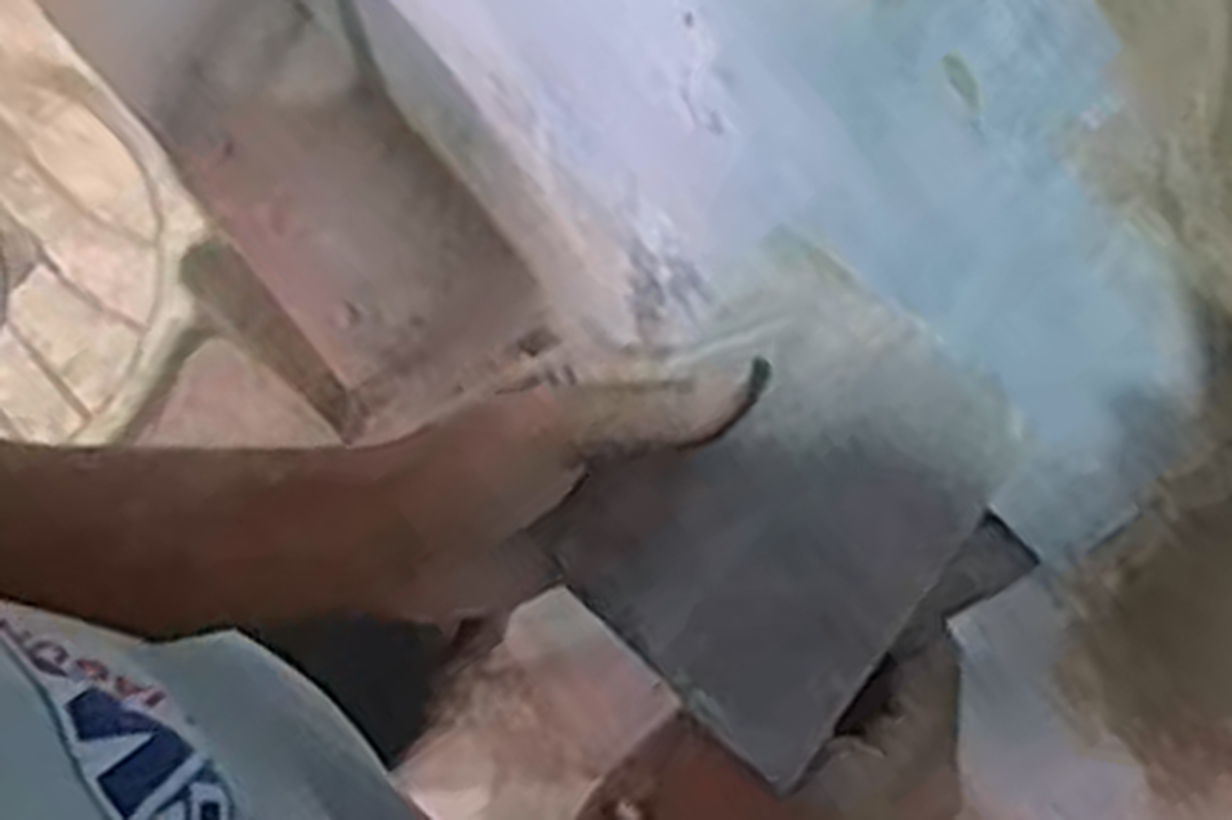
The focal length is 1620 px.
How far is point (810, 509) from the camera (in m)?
0.489
